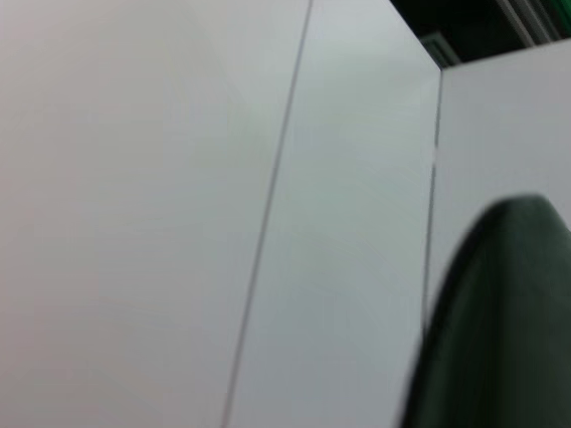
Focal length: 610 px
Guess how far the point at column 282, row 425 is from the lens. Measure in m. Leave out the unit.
0.674
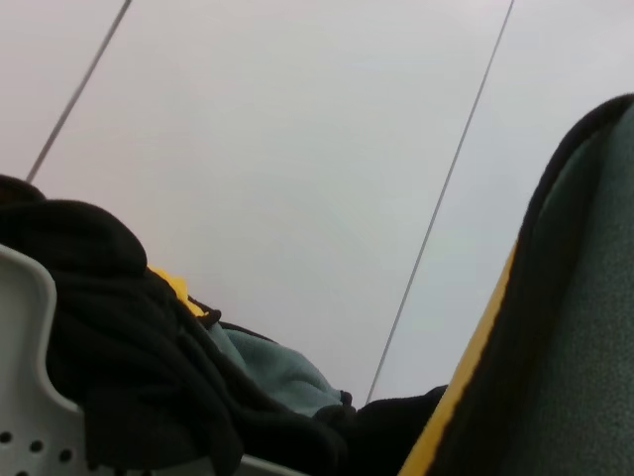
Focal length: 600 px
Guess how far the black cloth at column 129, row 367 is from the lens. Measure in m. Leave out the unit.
0.208
